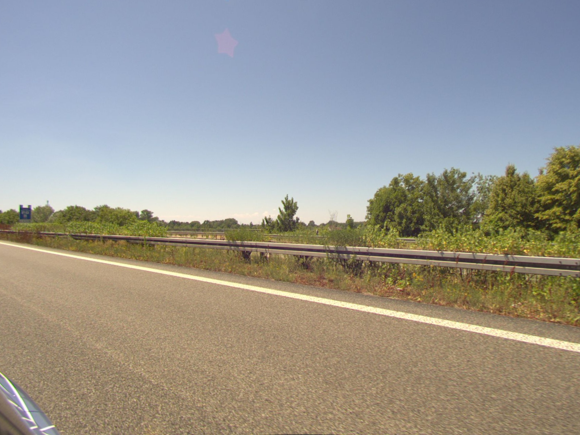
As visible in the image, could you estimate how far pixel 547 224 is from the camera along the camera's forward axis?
25.1m

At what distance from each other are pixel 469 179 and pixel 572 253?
2955cm

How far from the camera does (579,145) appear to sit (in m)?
24.1

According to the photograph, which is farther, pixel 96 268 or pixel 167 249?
pixel 167 249

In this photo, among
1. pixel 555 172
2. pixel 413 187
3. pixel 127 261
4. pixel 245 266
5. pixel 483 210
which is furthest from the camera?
pixel 413 187

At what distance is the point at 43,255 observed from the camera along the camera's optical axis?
17.2 meters

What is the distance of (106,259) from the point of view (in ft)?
48.9

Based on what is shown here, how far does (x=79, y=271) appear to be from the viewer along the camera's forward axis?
11.1 meters

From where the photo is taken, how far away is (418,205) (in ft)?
111

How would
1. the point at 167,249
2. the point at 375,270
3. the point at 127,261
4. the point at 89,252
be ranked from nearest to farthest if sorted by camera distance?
the point at 375,270 → the point at 127,261 → the point at 167,249 → the point at 89,252

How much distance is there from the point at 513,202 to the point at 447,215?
6316mm

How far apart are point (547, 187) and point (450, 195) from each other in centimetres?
783

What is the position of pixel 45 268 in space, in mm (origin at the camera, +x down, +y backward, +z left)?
(1615, -12220, 7997)

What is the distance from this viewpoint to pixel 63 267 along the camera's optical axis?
12363 mm

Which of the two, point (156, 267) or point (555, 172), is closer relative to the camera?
point (156, 267)

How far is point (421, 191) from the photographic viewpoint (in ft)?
123

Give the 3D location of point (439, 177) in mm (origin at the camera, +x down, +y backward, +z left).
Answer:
(-3552, -32752, -13841)

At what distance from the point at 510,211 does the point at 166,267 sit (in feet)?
82.7

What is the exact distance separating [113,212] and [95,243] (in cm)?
6561

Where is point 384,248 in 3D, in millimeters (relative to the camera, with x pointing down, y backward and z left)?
(739, -8690, -2306)

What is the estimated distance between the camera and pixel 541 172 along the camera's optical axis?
28.8m

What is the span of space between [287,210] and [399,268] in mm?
38020
